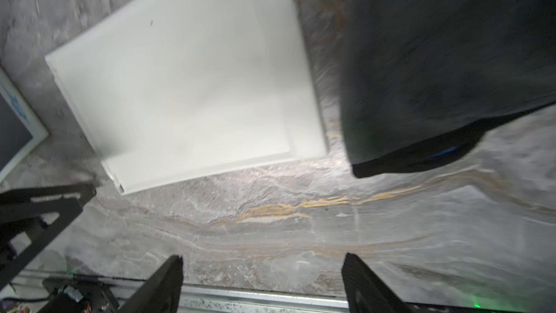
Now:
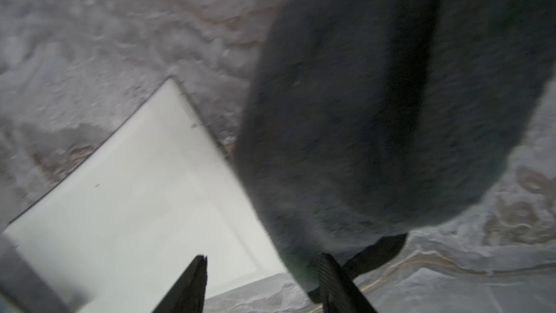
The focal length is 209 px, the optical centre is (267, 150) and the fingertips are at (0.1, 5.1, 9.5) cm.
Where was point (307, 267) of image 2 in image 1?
[371, 137]
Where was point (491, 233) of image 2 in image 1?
out of view
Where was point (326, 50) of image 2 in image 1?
out of view
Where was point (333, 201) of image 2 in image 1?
[437, 69]
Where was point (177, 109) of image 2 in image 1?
out of view
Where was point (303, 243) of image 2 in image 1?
[375, 113]
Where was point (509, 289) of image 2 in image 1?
[543, 228]
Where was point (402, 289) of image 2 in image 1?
[436, 201]
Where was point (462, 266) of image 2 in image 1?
[511, 193]
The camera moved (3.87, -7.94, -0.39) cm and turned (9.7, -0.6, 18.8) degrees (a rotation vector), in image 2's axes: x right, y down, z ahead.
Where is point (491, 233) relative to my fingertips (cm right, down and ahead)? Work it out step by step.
Same point in image 1: out of view, so can't triangulate
Estimated depth ≈ 13.0 cm
Right of the camera ≈ 14.0 cm
Down from the camera ≈ 4.8 cm
From the fingertips = (right, down, depth) - fingertips = (14.0, 4.8, 13.0) - (0.1, 5.1, 9.5) = (13.9, -0.3, 3.5) cm
Between the fingers? no
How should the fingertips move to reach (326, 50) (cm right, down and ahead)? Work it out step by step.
Same point in image 1: out of view, so can't triangulate
Estimated depth ≈ 11.7 cm
Right of the camera ≈ 3.3 cm
Down from the camera ≈ -5.2 cm
From the fingertips = (right, down, depth) - fingertips = (3.3, -5.2, 11.7) - (0.1, 5.1, 9.5) = (3.2, -10.3, 2.2) cm
Between the fingers? no
